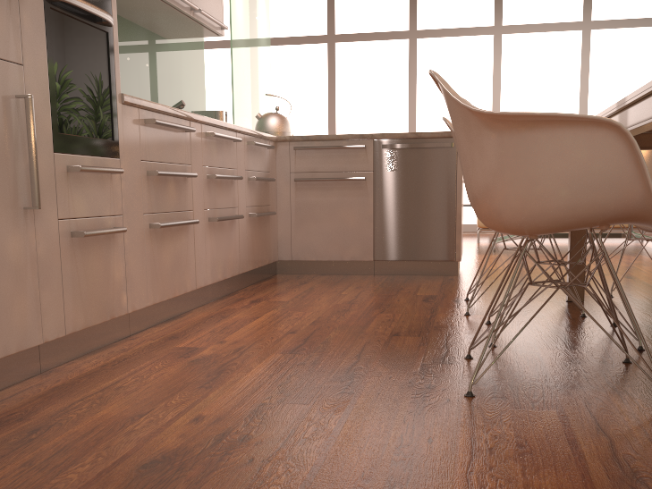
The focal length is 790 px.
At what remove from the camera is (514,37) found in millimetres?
9827

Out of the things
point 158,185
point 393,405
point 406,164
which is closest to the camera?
point 393,405

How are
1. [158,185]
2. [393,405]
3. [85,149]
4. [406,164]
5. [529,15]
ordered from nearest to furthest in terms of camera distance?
[393,405]
[85,149]
[158,185]
[406,164]
[529,15]

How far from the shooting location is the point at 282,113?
34.1 ft

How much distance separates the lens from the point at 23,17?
231 cm

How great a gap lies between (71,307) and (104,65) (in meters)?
0.87

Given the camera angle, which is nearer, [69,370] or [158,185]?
[69,370]

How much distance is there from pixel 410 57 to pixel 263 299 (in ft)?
22.1

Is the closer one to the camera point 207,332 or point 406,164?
point 207,332

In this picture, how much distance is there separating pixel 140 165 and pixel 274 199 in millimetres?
2099

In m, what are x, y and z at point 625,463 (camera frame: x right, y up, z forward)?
(0.59, -0.43, 1.52)

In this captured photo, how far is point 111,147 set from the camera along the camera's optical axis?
2.84 m

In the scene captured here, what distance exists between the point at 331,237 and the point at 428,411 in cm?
332

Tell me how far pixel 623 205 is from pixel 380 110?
8360 millimetres

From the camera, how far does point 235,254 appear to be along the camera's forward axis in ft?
14.1

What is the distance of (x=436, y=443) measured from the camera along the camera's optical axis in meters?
1.65

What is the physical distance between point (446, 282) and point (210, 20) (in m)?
2.14

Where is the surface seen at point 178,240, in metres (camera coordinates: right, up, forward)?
(-0.65, 0.01, 3.47)

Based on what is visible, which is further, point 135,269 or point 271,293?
point 271,293

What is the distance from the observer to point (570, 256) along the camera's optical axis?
3.79 meters

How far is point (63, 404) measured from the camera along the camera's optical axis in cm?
199

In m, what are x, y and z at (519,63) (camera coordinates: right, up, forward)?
(2.33, 2.16, 9.84)

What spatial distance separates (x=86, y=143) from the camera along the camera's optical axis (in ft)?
8.73
